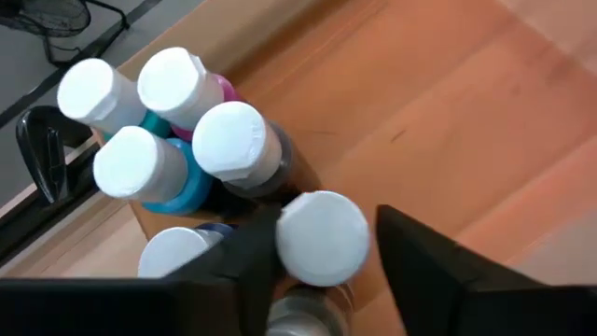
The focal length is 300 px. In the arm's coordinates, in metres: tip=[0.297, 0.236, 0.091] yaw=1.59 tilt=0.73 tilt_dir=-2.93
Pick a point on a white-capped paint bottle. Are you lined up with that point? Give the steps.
White-capped paint bottle: at (100, 103)
Spot straight below the gripper: (328, 223)
Offset right in the picture ≈ -0.085 m
Offset up in the picture ≈ 0.046 m
Picture right, in the arm's axes = (cos(yaw), sin(yaw)) = (cos(1.59), sin(1.59)) = (-0.019, 1.000)
Picture up, in the arm's axes = (-sin(yaw), cos(yaw)) = (-1.000, -0.019)
Move = offset right × picture right + offset up × picture up = -0.085 × (-0.019, 1.000) + 0.046 × (-1.000, -0.019) = (-0.044, -0.086) m
Goal = tip + move = (0.297, 0.236) + (-0.044, -0.086) = (0.253, 0.150) m
Distance to move = √((-0.044)² + (-0.086)²) = 0.097 m
Lined up (within 0.02 m)? 0.097 ≥ 0.02, so no
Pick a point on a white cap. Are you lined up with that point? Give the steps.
White cap: at (322, 231)
Spot straight below the gripper: (328, 223)
Offset right in the picture ≈ 0.000 m
Offset up in the picture ≈ -0.006 m
Picture right, in the arm's axes = (cos(yaw), sin(yaw)) = (cos(1.59), sin(1.59)) = (-0.019, 1.000)
Picture up, in the arm's axes = (-sin(yaw), cos(yaw)) = (-1.000, -0.019)
Move = offset right × picture right + offset up × picture up = 0.000 × (-0.019, 1.000) + (-0.006) × (-1.000, -0.019) = (0.006, 0.000) m
Goal = tip + move = (0.297, 0.236) + (0.006, 0.000) = (0.303, 0.236) m
Distance to move = √(0.006² + 0.000²) = 0.006 m
Lined up (within 0.02 m)? 0.006 < 0.02, so yes
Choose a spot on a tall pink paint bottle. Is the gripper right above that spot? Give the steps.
Tall pink paint bottle: at (181, 90)
Spot straight below the gripper: (328, 223)
Offset right in the picture ≈ -0.050 m
Offset up in the picture ≈ 0.046 m
Picture right, in the arm's axes = (cos(yaw), sin(yaw)) = (cos(1.59), sin(1.59)) = (-0.019, 1.000)
Picture up, in the arm's axes = (-sin(yaw), cos(yaw)) = (-1.000, -0.019)
Move = offset right × picture right + offset up × picture up = -0.050 × (-0.019, 1.000) + 0.046 × (-1.000, -0.019) = (-0.045, -0.051) m
Goal = tip + move = (0.297, 0.236) + (-0.045, -0.051) = (0.252, 0.185) m
Distance to move = √((-0.045)² + (-0.051)²) = 0.068 m
Lined up (within 0.02 m)? 0.068 ≥ 0.02, so no
